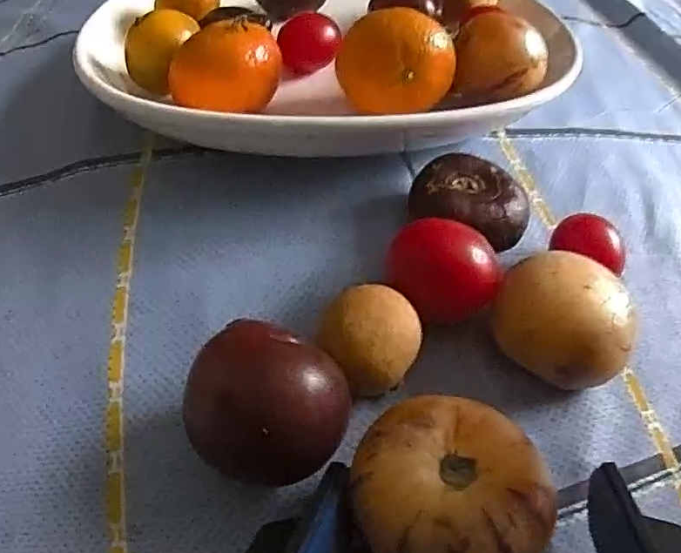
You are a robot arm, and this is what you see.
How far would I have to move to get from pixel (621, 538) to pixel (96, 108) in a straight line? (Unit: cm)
I'd say 27.3 centimeters.
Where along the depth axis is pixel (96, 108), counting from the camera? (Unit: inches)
Maybe 9.5 inches.
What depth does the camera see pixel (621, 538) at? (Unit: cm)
Depth: 8.0 centimeters.
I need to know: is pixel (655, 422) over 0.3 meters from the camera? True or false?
False
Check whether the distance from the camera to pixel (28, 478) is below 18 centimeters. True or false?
True
